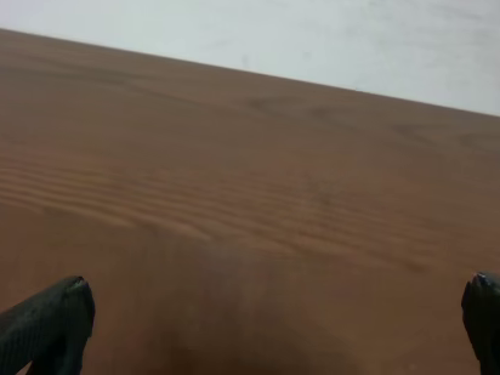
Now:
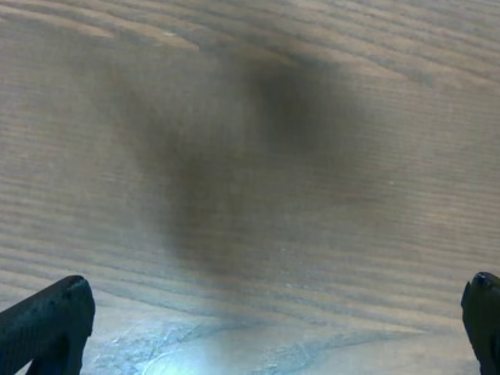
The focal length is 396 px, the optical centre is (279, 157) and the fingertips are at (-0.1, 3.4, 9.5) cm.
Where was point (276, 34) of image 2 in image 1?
[280, 230]
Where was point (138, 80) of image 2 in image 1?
[153, 260]
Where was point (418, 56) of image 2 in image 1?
[410, 250]
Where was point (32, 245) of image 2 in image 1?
out of view
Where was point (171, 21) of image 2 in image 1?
[188, 217]
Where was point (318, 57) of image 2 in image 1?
[320, 249]
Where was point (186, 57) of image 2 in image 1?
[199, 244]
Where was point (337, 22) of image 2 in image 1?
[334, 223]
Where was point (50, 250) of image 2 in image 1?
out of view
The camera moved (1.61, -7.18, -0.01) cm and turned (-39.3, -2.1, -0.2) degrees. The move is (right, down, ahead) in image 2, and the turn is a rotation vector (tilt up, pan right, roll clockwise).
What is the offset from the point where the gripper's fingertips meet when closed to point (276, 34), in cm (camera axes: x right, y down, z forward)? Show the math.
Match in image 1: (280, 230)
Lens distortion: small
Without the rotation = (280, 230) rotated by (39.3, 2.1, 0.2) degrees = (296, -61)
Shift in y = -61 − 34 = -95 px
Pixels from centre = -61 − 157 = -218 px
Depth = (focal length × move down − pixels from centre × move ahead) ÷ shift = (396 × (-7.18) − (-218) × (-0.01)) ÷ (-95) = (-2843.28 − 2.18) ÷ (-95) = -2845.46 ÷ (-95) = 30.0 cm
Right of the camera = (x − centre x) × depth ÷ focal length = (276 − 279) × 30.0 ÷ 396 = -0.2 cm
Down from the camera = (y − centre y) × depth ÷ focal length = (34 − 157) × 30.0 ÷ 396 = -9.3 cm
From the fingertips = (right, down, depth) − fingertips = (-0.2, -9.3, 30.0) − (-0.1, 3.4, 9.5) = (-0.1, -12.7, 20.5) cm
Between the fingers? no
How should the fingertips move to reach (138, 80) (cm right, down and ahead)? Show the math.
Match in image 1: (153, 260)
Lens distortion: small
Without the rotation = (153, 260) rotated by (39.3, 2.1, 0.2) degrees = (162, -25)
Shift in y = -25 − 80 = -105 px
Pixels from centre = -25 − 157 = -182 px
Depth = (focal length × move down − pixels from centre × move ahead) ÷ shift = (396 × (-7.18) − (-182) × (-0.01)) ÷ (-105) = (-2843.28 − 1.82) ÷ (-105) = -2845.1 ÷ (-105) = 27.1 cm
Right of the camera = (x − centre x) × depth ÷ focal length = (138 − 279) × 27.1 ÷ 396 = -9.6 cm
Down from the camera = (y − centre y) × depth ÷ focal length = (80 − 157) × 27.1 ÷ 396 = -5.3 cm
From the fingertips = (right, down, depth) − fingertips = (-9.6, -5.3, 27.1) − (-0.1, 3.4, 9.5) = (-9.5, -8.7, 17.6) cm
Between the fingers? no
